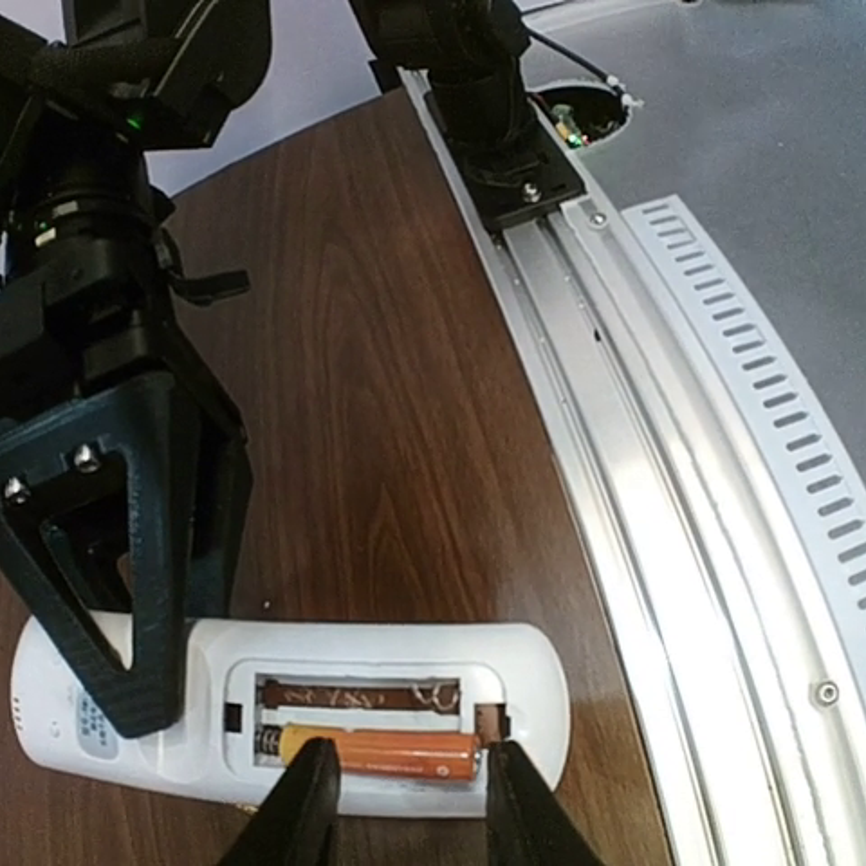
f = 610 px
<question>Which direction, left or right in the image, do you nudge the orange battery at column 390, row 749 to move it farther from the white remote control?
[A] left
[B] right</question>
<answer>A</answer>
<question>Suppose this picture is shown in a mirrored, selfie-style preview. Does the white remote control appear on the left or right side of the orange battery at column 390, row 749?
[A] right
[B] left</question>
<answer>B</answer>
